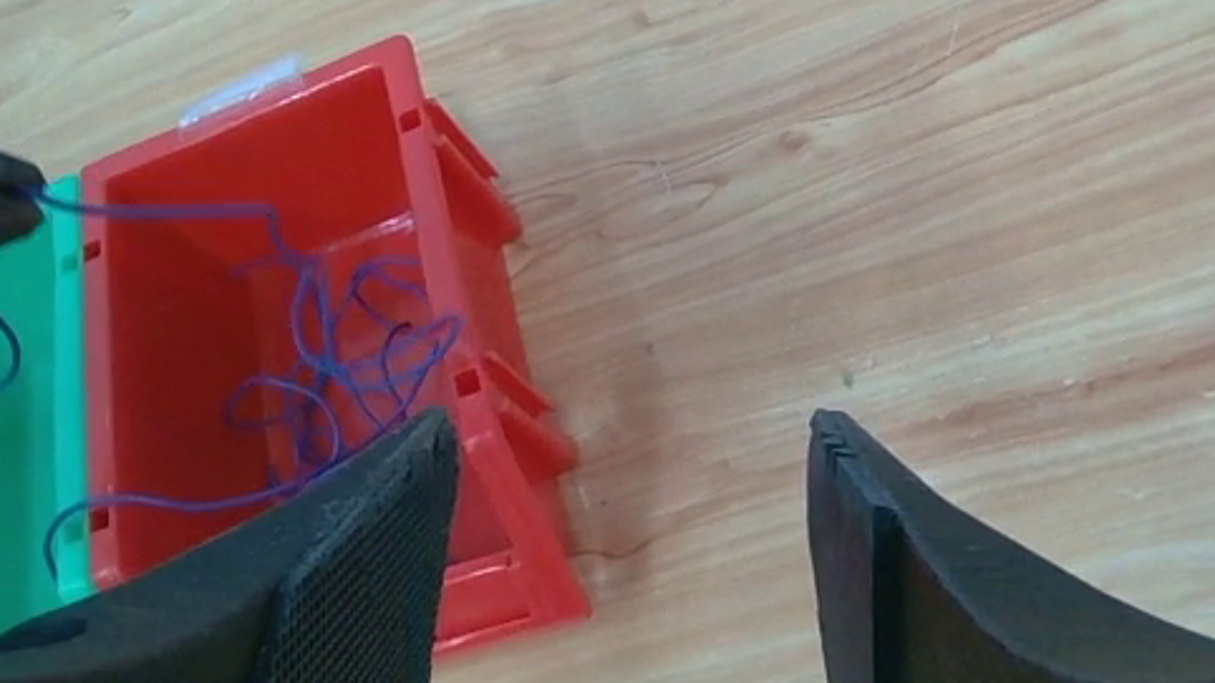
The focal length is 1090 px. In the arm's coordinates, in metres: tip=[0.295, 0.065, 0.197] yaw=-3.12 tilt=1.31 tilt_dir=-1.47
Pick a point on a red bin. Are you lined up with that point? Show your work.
Red bin: pixel (344, 152)
Going straight down, the gripper lands at: (838, 629)
Error right in the picture ~ -0.150 m
Error up in the picture ~ 0.155 m
Picture right, in the arm's axes = (cos(yaw), sin(yaw)) = (cos(-3.12), sin(-3.12)) = (-1.000, -0.022)
Picture up, in the arm's axes = (-sin(yaw), cos(yaw)) = (0.022, -1.000)
Move = error right * picture right + error up * picture up = -0.150 * (-1.000, -0.022) + 0.155 * (0.022, -1.000) = (0.153, -0.152) m
New position = tip + move = (0.295, 0.065) + (0.153, -0.152) = (0.448, -0.087) m
Length of the move = sqrt(0.153**2 + (-0.152)**2) = 0.216 m
Lined up (within 0.02 m)? 0.216 >= 0.02, so no
